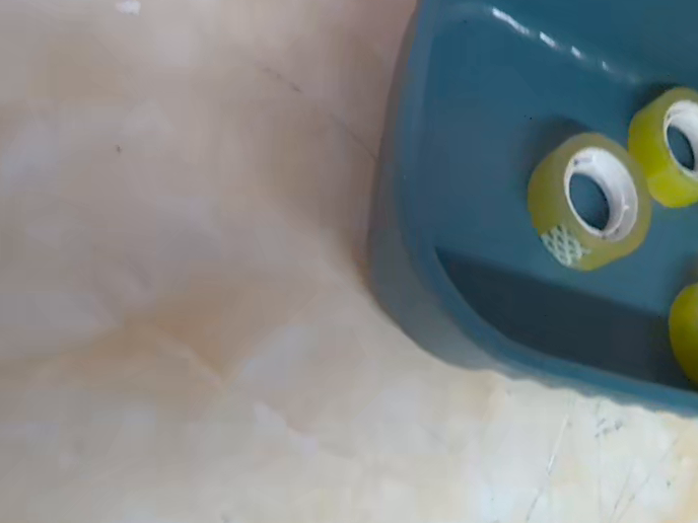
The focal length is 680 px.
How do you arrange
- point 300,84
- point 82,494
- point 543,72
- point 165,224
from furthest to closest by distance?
point 543,72 > point 300,84 > point 165,224 > point 82,494

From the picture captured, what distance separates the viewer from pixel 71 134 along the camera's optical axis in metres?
0.22

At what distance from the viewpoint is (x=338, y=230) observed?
23.8 centimetres

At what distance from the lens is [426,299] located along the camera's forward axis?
177 millimetres

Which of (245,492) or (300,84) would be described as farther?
(300,84)

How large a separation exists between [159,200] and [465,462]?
12.2 cm

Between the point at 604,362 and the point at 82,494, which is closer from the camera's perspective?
the point at 82,494

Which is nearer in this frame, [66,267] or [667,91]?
[66,267]

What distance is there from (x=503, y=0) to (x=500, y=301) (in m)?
0.12

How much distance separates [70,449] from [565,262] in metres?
0.17

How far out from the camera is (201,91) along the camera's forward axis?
238 millimetres

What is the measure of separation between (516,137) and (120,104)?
0.441ft

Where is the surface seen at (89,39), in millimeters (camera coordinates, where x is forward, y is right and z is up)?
(232, -71, 62)

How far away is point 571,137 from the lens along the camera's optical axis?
27.4 centimetres

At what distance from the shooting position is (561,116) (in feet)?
0.90

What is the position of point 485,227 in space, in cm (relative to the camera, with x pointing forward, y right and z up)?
(25.2, 5.1, 1.2)

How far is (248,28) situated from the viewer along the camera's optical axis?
0.25 metres

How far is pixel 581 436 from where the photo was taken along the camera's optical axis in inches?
9.69

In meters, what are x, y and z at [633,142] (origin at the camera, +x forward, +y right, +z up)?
(0.276, 0.122, 0.049)

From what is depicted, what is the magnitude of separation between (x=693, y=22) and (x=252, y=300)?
0.20 m

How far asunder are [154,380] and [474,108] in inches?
5.49

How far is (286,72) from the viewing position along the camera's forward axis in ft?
0.81

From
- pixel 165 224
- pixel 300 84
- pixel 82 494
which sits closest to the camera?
pixel 82 494
